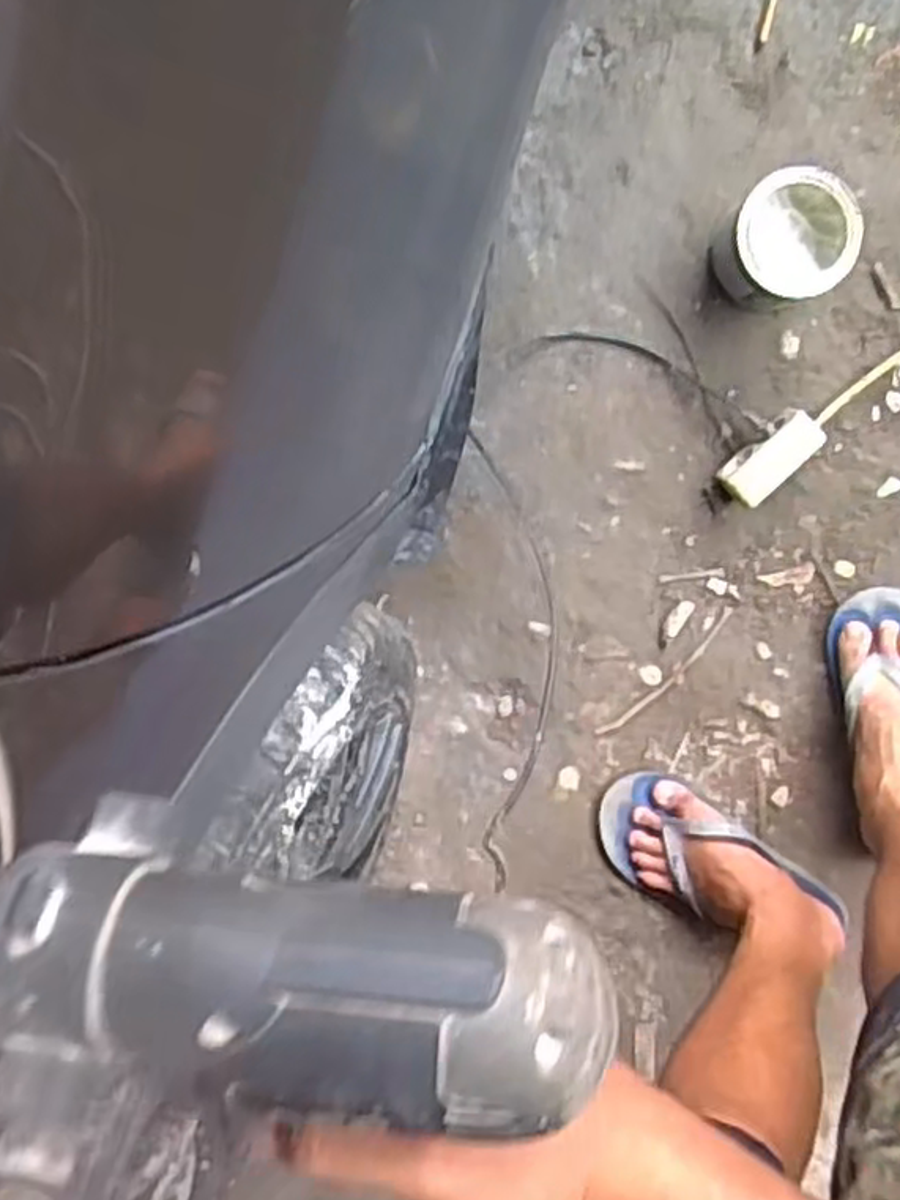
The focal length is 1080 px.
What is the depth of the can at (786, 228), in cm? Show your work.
Opposite edges: (710, 240), (863, 240)
True size ≈ 14.0 cm
Size in pixels = 863 - 710 = 153 px
Depth = focal length · true size / size in pixels = 1080 · 14.0 / 153 = 98.8 cm
